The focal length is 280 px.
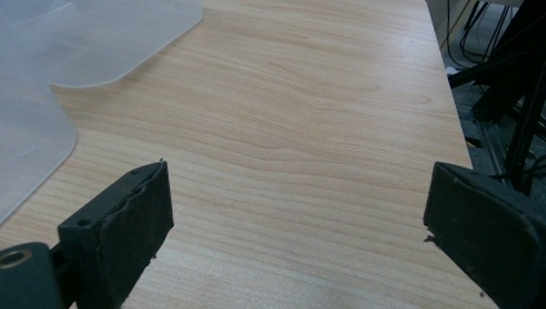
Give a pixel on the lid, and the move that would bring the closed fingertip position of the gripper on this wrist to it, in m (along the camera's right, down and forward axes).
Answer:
(97, 39), offset (-0.162, -0.107, 0.130)

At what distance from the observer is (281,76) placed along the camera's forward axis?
9.54 inches

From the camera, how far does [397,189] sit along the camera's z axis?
0.578 ft

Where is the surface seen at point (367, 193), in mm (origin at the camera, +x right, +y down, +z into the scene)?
(59, 24, 173)

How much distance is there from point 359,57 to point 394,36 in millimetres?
67

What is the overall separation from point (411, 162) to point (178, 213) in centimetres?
15.4

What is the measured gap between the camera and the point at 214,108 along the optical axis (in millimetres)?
210

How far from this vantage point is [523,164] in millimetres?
1039

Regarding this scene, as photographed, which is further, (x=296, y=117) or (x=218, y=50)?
(x=218, y=50)

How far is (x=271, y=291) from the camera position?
5.24 inches

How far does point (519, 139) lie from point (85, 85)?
1345 millimetres

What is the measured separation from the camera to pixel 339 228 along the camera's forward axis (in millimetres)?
156

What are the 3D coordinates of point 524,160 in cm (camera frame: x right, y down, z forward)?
(94.2, 2.3, 103.7)

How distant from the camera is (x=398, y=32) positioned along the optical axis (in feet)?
1.018

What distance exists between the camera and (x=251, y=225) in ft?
0.503

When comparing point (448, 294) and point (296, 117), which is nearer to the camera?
point (448, 294)

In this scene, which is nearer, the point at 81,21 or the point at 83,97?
the point at 83,97

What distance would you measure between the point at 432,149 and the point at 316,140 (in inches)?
3.31
